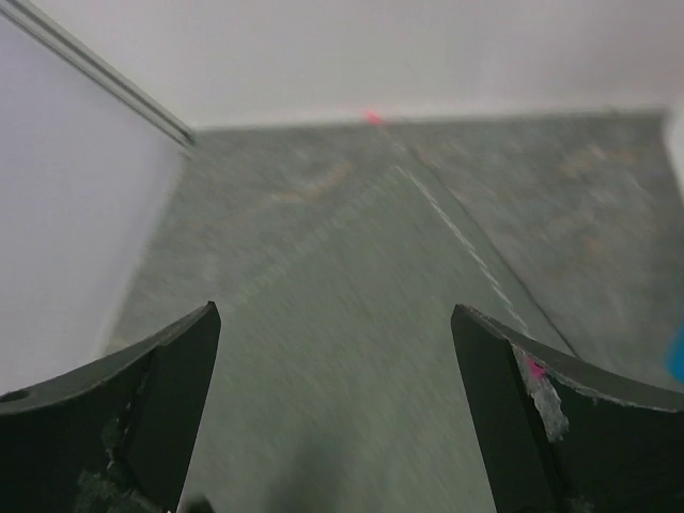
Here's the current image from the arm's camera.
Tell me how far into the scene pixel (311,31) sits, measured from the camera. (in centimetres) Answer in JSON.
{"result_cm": 43.4}

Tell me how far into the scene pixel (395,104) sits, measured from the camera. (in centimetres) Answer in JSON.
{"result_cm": 50.4}

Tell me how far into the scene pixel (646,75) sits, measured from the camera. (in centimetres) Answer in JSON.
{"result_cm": 35.2}

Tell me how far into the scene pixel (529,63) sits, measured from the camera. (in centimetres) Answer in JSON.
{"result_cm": 38.1}

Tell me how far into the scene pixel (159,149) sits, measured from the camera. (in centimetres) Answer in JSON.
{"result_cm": 75.9}

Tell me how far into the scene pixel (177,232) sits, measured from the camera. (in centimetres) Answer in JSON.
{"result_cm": 66.6}

